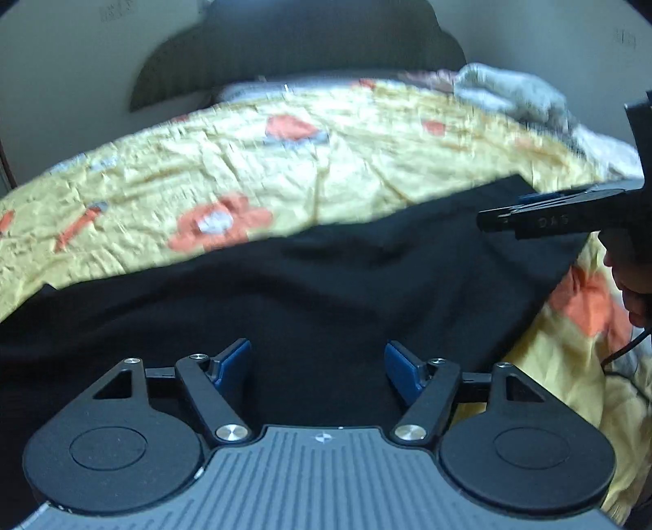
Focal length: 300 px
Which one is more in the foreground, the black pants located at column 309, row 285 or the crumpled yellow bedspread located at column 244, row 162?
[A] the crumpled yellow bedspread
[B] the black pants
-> [B]
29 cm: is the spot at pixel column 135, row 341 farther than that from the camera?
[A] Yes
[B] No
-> [B]
